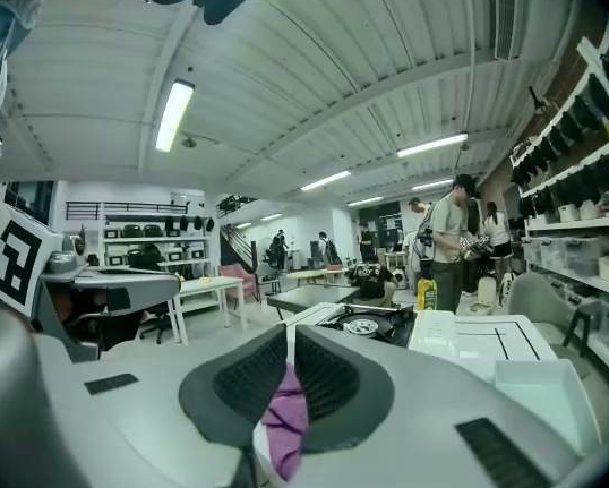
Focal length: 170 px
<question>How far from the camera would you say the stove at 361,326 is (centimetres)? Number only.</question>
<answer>37.3</answer>
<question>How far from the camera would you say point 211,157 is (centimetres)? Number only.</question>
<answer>276.5</answer>
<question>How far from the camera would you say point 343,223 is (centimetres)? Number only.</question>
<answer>491.0</answer>
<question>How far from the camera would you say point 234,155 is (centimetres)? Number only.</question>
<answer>285.7</answer>
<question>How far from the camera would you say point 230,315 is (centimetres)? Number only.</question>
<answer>275.7</answer>
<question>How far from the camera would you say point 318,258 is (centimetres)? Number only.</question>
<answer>491.4</answer>
